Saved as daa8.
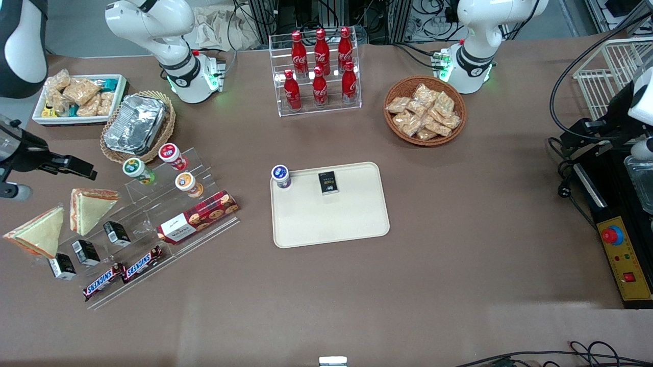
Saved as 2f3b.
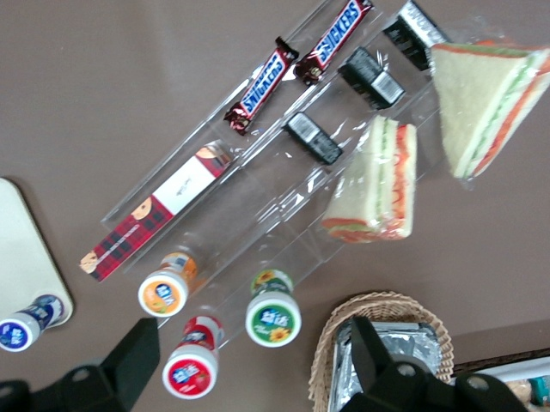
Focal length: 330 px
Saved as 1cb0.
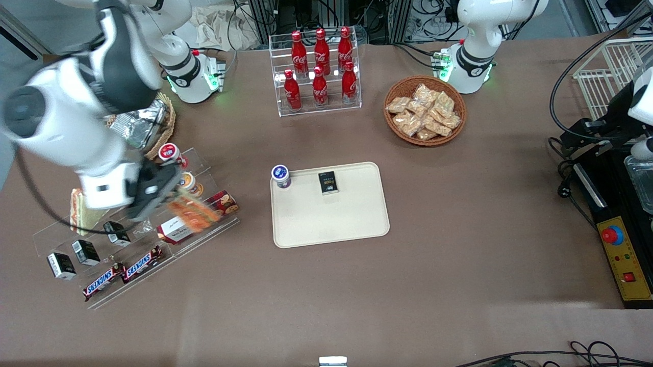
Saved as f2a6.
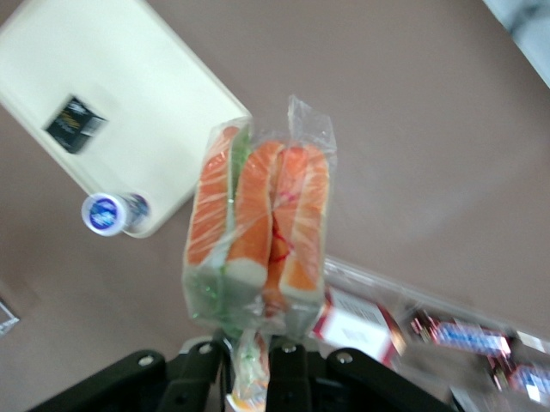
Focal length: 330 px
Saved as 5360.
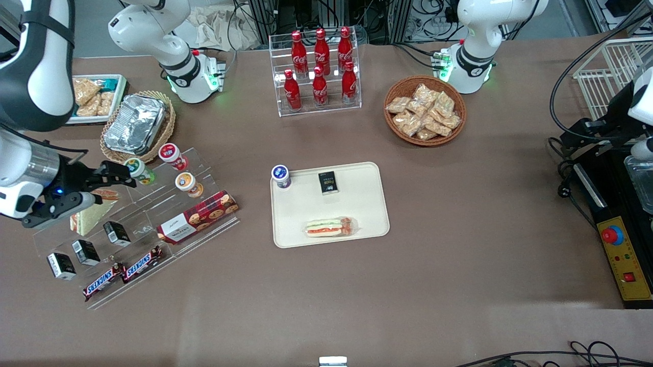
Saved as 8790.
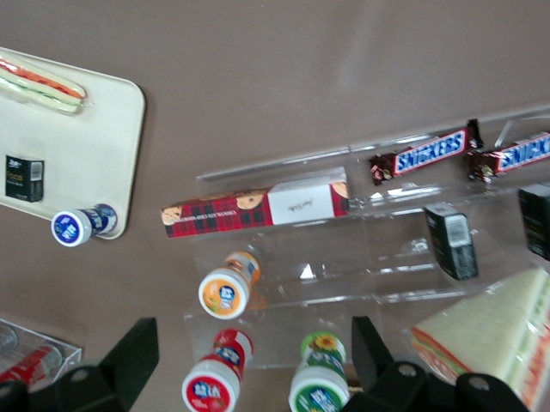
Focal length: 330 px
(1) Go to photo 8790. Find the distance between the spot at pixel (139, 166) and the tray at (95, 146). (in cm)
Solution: 8.3
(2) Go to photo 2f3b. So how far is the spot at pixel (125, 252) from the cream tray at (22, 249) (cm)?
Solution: 24.5
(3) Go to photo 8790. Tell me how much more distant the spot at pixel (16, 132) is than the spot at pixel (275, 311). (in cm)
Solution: 18.6
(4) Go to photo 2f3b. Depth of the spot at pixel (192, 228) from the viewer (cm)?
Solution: 54.5
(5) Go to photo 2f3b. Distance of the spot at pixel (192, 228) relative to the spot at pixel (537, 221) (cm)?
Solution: 58.6
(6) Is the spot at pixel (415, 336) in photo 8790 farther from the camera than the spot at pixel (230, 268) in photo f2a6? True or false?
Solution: true
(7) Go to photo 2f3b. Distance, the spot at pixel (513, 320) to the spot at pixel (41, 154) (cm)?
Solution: 85.8
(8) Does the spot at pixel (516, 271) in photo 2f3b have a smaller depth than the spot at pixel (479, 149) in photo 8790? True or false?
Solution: false
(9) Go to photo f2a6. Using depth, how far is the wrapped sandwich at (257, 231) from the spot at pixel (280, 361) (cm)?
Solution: 4.3
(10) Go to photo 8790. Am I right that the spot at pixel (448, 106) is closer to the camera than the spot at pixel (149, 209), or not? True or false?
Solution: true
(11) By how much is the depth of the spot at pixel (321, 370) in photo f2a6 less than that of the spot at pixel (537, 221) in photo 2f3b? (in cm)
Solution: 45.9
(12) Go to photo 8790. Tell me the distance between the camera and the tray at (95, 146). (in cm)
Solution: 54.6
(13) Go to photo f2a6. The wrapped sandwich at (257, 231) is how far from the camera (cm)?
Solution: 11.8
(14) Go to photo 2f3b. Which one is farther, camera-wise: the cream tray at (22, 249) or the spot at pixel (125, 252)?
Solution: cream tray at (22, 249)
